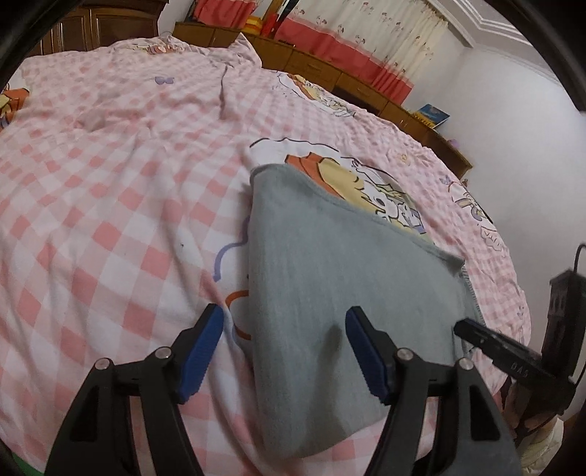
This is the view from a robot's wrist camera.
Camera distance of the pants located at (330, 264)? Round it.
Close to 6 inches.

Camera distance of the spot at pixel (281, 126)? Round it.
About 14 inches.

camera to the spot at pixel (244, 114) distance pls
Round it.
It's roughly 13 inches from the lens.

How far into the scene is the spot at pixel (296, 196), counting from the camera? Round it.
Estimated at 7 inches.

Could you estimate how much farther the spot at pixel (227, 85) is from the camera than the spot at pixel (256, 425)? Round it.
Around 11 inches deeper.

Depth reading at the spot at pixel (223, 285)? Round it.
The depth is 5 inches.

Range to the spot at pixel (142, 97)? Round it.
I'd estimate 9 inches.

